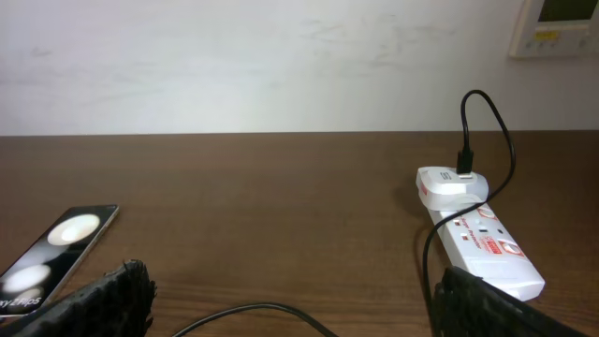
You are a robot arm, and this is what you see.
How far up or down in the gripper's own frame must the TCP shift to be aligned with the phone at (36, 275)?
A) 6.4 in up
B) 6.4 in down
B) 6.4 in down
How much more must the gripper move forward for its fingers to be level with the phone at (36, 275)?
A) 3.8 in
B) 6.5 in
B) 6.5 in
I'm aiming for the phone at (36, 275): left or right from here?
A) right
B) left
B) left
